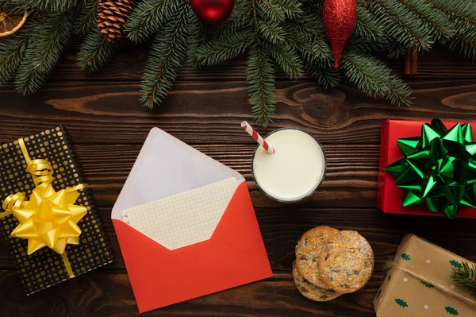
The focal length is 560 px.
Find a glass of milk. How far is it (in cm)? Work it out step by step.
Position in the image: (289, 165)
Endpoints: (266, 194), (313, 137)
Size in pixels = sqrt((313 - 266)**2 + (194 - 137)**2) = 74 px
Real size ~ 8.1 cm
Depth = focal length * real size / size in pixels = 560 * 8.1 / 74 = 61.3 cm
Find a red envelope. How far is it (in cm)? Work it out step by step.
Position in the image: (197, 258)
Endpoints: (152, 129), (209, 293)
Size in pixels = sqrt((209 - 152)**2 + (293 - 129)**2) = 174 px
Real size ~ 20.4 cm
Depth = focal length * real size / size in pixels = 560 * 20.4 / 174 = 65.7 cm
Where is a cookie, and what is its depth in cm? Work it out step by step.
Position in the image: (312, 253)
Endpoints: (307, 280), (318, 226)
Size in pixels = sqrt((318 - 307)**2 + (280 - 226)**2) = 55 px
Real size ~ 6.2 cm
Depth = focal length * real size / size in pixels = 560 * 6.2 / 55 = 63.1 cm
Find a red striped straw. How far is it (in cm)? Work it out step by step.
Position in the image: (257, 137)
Endpoints: (241, 122), (274, 153)
Size in pixels = sqrt((274 - 241)**2 + (153 - 122)**2) = 45 px
Real size ~ 4.6 cm
Depth = focal length * real size / size in pixels = 560 * 4.6 / 45 = 57.2 cm
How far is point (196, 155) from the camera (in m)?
0.664
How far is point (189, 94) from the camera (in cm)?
66.8
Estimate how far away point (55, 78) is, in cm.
67.7
